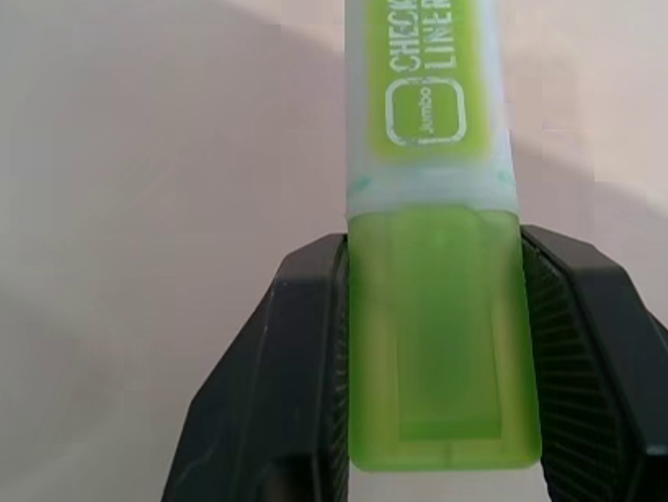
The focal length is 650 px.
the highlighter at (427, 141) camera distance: 9 cm
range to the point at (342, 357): 7 cm
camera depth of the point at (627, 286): 7 cm
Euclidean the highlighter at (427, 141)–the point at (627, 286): 3 cm
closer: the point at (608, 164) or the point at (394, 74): the point at (394, 74)
